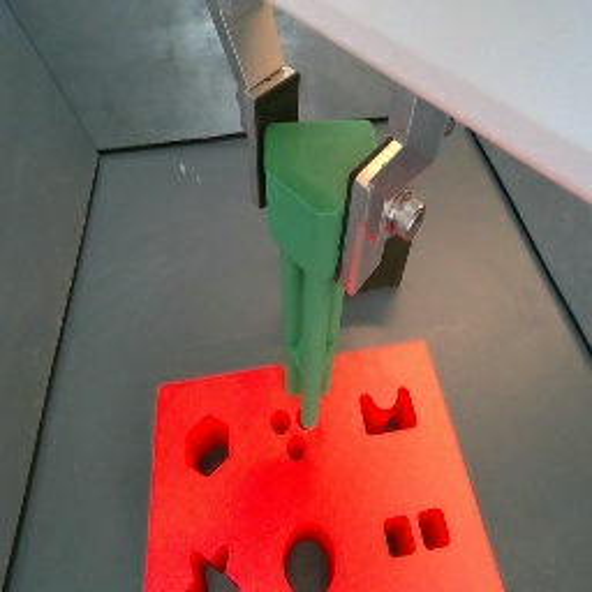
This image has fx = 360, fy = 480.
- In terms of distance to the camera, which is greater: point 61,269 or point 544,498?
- point 61,269
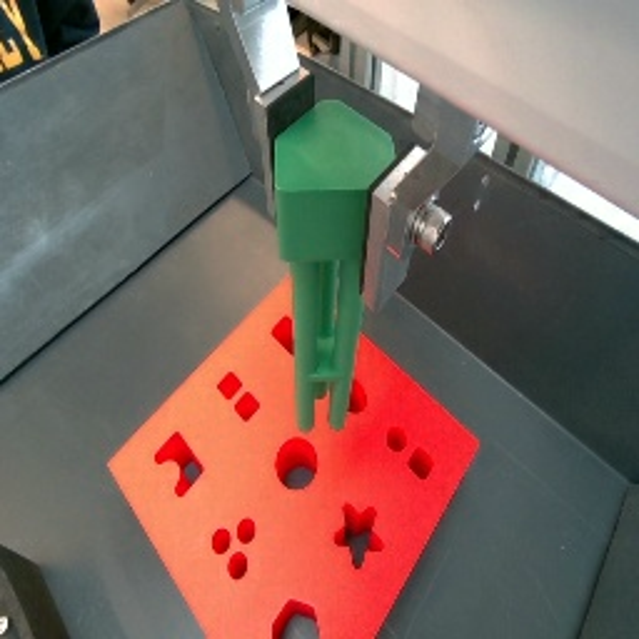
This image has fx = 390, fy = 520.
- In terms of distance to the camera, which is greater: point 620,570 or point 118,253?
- point 118,253
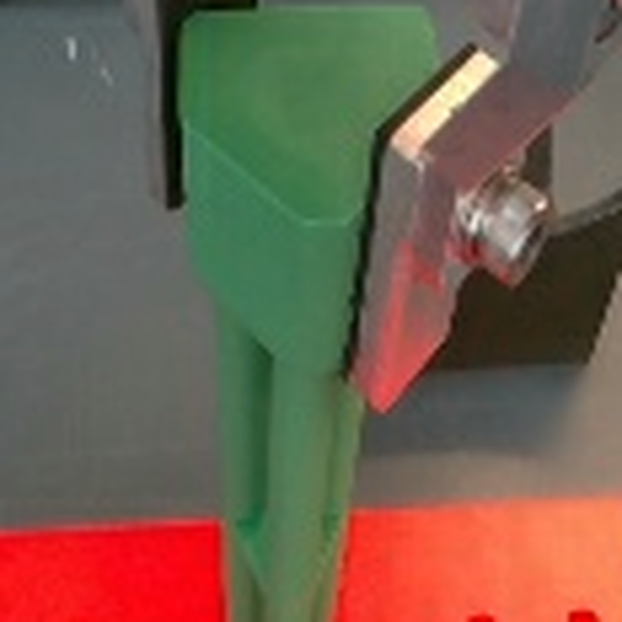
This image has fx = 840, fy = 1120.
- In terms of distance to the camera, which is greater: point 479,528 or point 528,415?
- point 528,415
